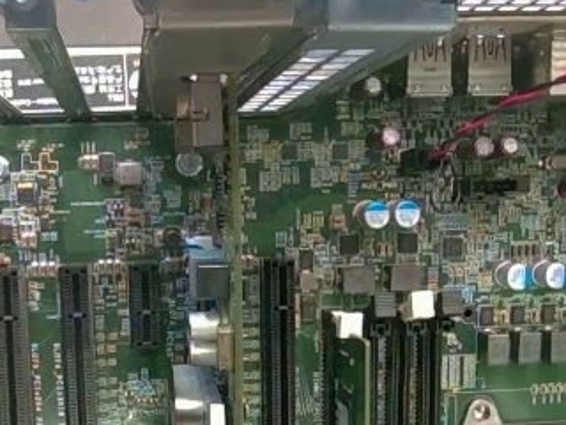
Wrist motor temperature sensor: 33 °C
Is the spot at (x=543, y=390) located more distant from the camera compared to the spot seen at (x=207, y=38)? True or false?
true
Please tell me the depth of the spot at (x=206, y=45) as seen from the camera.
about 11.7 centimeters
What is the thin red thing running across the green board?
It looks like a red wire or cable.
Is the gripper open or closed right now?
Can't tell from this view
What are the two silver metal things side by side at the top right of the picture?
They look like metal-cased connector ports on the circuit board.
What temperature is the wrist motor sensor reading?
33 °C
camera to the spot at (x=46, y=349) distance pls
about 20.4 centimeters
